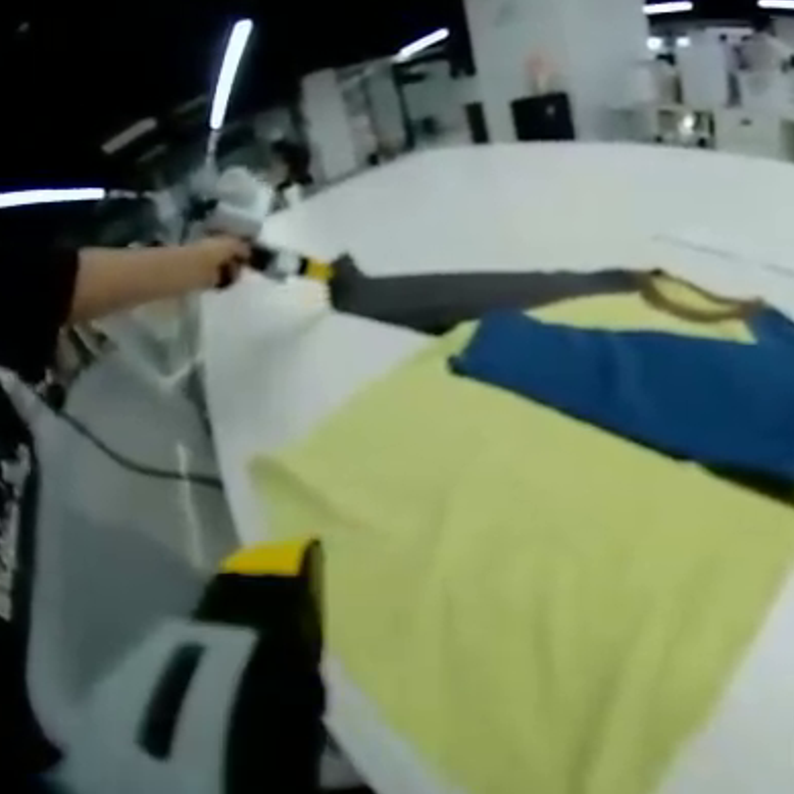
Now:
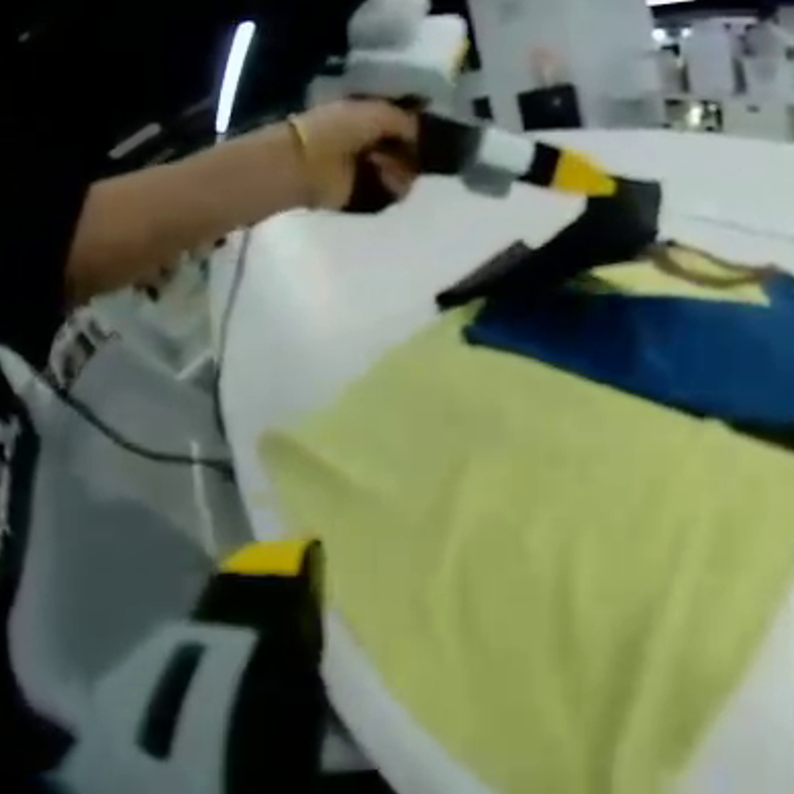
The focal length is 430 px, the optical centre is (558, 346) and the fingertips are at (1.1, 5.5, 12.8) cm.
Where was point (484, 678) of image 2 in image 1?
[466, 701]
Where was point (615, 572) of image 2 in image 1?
[591, 607]
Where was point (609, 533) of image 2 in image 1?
[586, 571]
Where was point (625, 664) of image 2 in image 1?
[599, 694]
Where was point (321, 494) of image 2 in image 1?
[309, 518]
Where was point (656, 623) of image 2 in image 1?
[629, 656]
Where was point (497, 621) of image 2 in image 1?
[477, 649]
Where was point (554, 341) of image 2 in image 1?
[537, 375]
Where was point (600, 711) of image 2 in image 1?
[574, 735]
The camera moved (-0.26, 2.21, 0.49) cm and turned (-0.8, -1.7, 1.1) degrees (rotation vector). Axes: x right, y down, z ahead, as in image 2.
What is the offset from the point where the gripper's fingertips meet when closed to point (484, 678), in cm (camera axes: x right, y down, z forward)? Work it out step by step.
Same point in image 1: (466, 701)
Lens distortion: too large to triangulate
Estimated depth ≈ 14.7 cm
Right of the camera ≈ -3.3 cm
Down from the camera ≈ 14.8 cm
Offset = (right, down, depth) - fingertips = (-3.3, 14.8, 14.7) - (1.1, 5.5, 12.8) = (-4.4, 9.3, 1.9) cm
Between the fingers? no
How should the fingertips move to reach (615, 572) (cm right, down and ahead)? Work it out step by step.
Same point in image 1: (591, 607)
Lens distortion: too large to triangulate
Estimated depth ≈ 18.4 cm
Right of the camera ≈ 2.7 cm
Down from the camera ≈ 10.8 cm
Offset = (right, down, depth) - fingertips = (2.7, 10.8, 18.4) - (1.1, 5.5, 12.8) = (1.6, 5.3, 5.6) cm
Between the fingers? no
